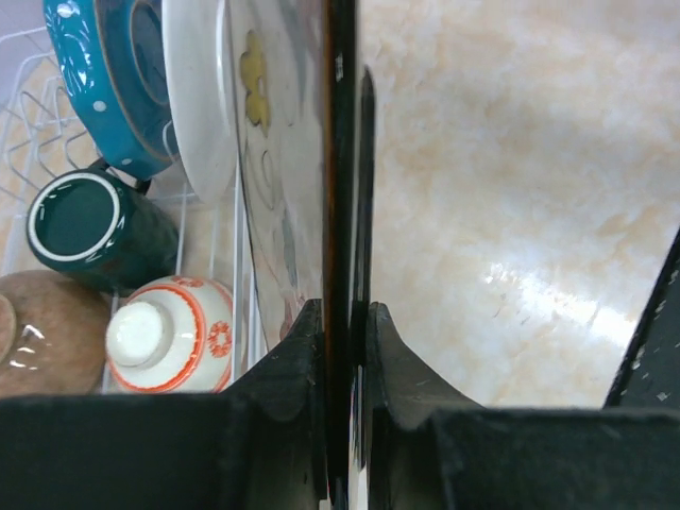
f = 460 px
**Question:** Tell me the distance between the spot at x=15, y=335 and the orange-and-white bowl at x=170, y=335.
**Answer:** About 12.0 cm

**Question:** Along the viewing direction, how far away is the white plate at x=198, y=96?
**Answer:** About 28.9 cm

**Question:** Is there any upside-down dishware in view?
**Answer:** Yes, there is.

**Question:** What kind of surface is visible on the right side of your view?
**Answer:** It is a shiny, cream-and-beige mottled surface, like a marble-look countertop.

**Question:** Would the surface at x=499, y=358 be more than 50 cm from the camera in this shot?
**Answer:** No

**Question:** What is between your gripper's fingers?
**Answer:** A dark-edged, plate-like item with a pale patterned face is between my fingers.

